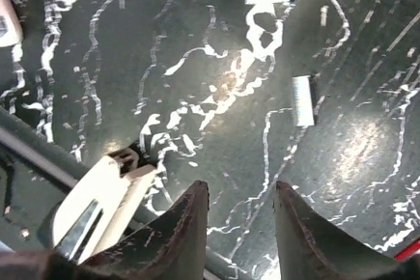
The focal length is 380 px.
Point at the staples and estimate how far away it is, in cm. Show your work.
Pixel: (301, 99)
Endpoints: (301, 77), (304, 126)
Size in the image = √((304 - 301)² + (126 - 77)²) = 49 px
Actual size ≈ 3.1 cm
Depth = focal length · actual size / size in the image = 380 · 3.1 / 49 = 24.0 cm
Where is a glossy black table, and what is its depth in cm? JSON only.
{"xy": [359, 151], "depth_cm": 23.4}
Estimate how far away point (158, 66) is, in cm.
26.9
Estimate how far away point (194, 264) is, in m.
0.106
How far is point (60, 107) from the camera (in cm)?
32.0
